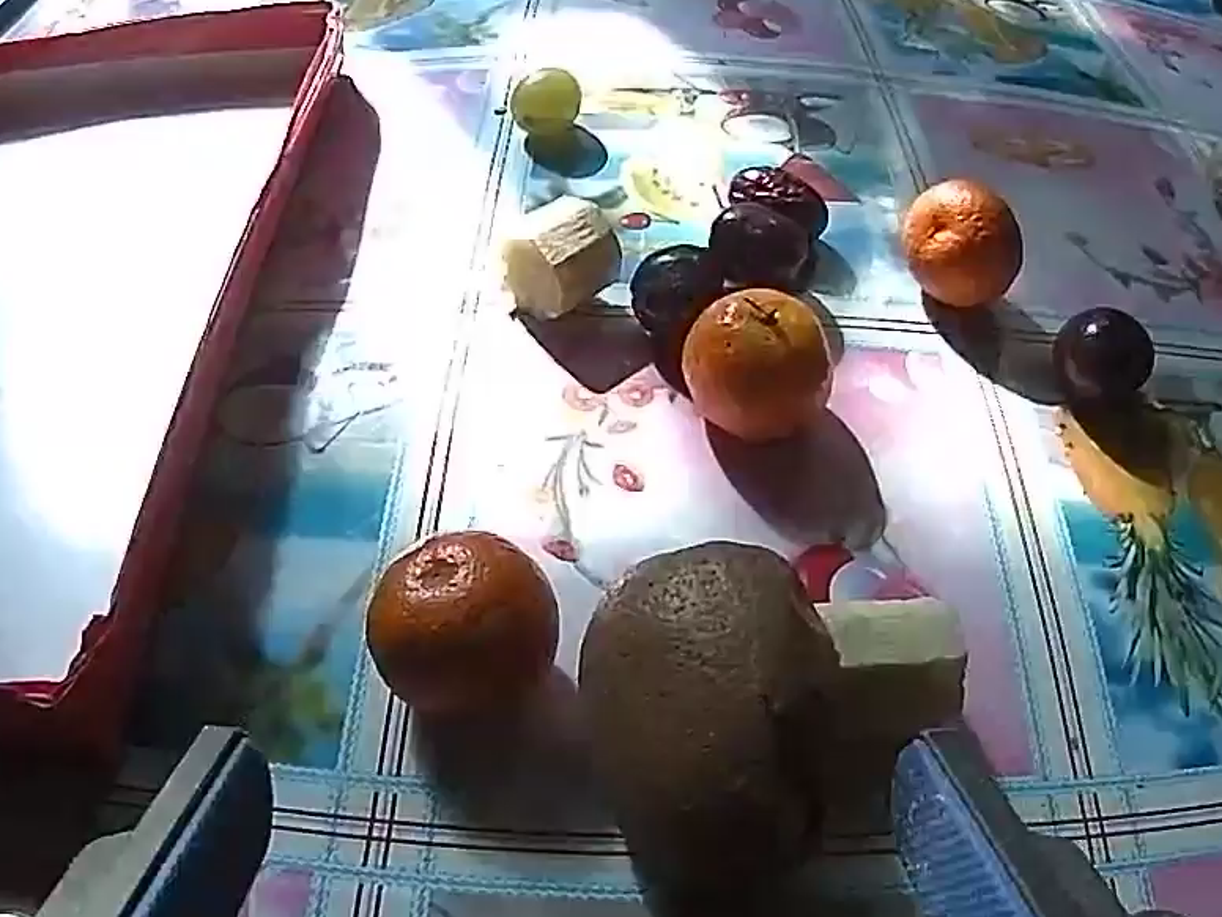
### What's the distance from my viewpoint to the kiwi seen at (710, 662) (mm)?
~154 millimeters

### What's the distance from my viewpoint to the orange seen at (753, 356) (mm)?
~217 millimeters

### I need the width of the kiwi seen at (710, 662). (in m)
~0.039 meters

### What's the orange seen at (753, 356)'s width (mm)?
~34 millimeters

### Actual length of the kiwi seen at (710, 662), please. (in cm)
~6.1 centimeters

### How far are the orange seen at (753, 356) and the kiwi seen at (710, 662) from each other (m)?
~0.088 meters

